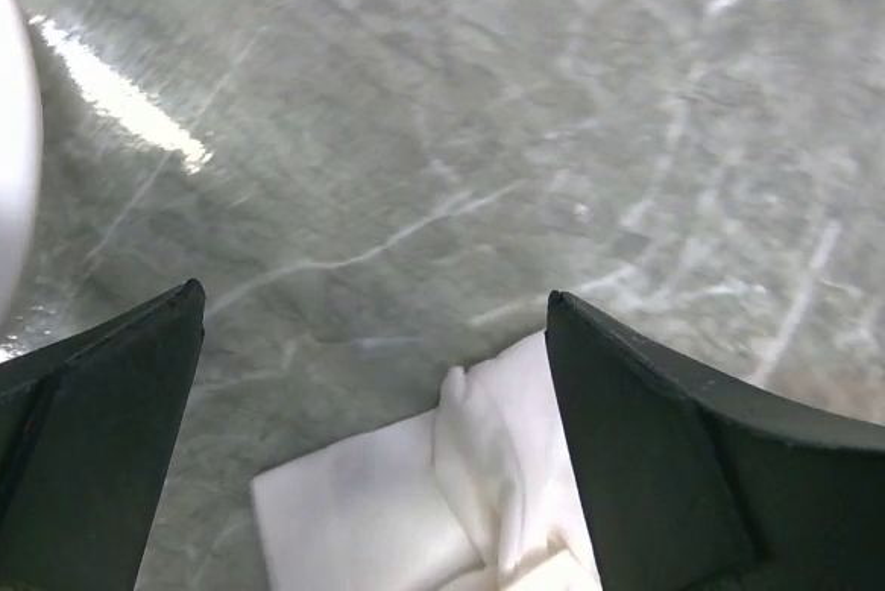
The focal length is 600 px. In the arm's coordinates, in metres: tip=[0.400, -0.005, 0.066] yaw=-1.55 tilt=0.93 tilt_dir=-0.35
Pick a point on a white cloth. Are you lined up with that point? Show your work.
White cloth: pixel (454, 499)
Spot straight below the gripper: (309, 276)
Gap right in the image ≈ 0.054 m
Gap up in the image ≈ -0.084 m
Image right, in the arm's axes = (cos(yaw), sin(yaw)) = (cos(-1.55), sin(-1.55)) = (0.021, -1.000)
Image up, in the arm's axes = (-sin(yaw), cos(yaw)) = (1.000, 0.021)
Move = gap right × image right + gap up × image up = 0.054 × (0.021, -1.000) + (-0.084) × (1.000, 0.021) = (-0.083, -0.056) m
New position = tip + move = (0.400, -0.005) + (-0.083, -0.056) = (0.317, -0.061) m
Length of the move = √((-0.083)² + (-0.056)²) = 0.100 m
Lined up (within 0.02 m)? 0.100 ≥ 0.02, so no
